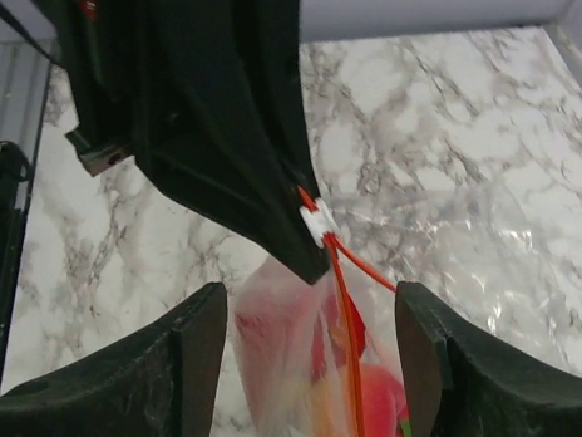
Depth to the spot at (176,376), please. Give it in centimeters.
10.0 cm
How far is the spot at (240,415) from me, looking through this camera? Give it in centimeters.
43.4 cm
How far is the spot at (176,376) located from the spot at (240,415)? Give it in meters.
0.364 m
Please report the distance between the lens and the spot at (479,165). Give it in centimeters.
57.9 cm
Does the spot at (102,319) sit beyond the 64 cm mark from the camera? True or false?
false
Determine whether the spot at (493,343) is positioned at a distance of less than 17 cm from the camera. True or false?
true
